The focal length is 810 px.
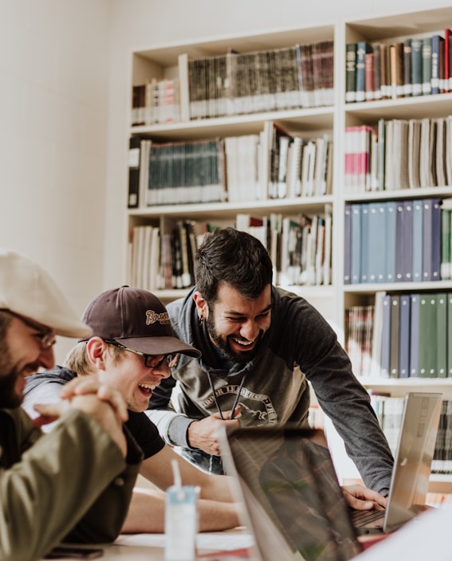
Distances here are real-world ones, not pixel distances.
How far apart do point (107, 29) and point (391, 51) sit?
4.97 feet

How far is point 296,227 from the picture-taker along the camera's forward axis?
11.4 ft

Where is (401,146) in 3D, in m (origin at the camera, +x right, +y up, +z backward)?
(0.71, 0.54, -3.29)

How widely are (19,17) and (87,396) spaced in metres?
2.77

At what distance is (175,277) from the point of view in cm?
364

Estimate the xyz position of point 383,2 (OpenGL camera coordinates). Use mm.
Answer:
(683, 1203, -3518)

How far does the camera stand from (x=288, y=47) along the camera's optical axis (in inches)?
144

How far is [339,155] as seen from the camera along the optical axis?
336 centimetres

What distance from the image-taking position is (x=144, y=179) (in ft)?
12.3

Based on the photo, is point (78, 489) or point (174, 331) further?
point (174, 331)

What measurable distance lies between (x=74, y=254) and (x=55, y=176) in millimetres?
368

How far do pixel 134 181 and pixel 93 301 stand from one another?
1.90m

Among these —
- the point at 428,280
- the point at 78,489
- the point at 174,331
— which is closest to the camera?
the point at 78,489

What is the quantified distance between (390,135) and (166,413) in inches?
65.5

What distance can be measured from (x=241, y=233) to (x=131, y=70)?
6.24ft

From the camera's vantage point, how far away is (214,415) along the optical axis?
7.50 feet

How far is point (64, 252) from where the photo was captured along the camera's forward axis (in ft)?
12.1

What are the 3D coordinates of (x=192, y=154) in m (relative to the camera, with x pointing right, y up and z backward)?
(-0.15, 0.57, -3.66)

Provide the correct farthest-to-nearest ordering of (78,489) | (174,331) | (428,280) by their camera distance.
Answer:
(428,280), (174,331), (78,489)

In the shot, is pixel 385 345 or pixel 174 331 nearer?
pixel 174 331

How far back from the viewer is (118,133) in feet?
13.1

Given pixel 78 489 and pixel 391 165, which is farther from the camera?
pixel 391 165

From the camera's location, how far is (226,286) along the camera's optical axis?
2104 millimetres
